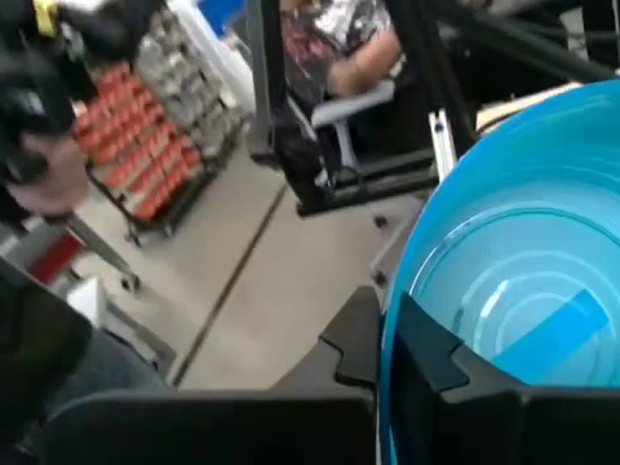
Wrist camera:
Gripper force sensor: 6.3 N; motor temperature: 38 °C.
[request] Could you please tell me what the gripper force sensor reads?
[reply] The gripper force sensor reads 6.3 N.
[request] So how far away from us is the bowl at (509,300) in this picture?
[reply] roughly 0.129 metres
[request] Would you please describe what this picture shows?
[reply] A black gripper is at the rim of a translucent blue container, with black frame rails, a pale floor, racks of orange and grey items, and partly visible people in the blurry background.
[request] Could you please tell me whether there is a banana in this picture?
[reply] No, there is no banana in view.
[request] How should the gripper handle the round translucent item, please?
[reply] Hold the rim gently and keep it steady.
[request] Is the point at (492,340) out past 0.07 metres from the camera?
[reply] yep
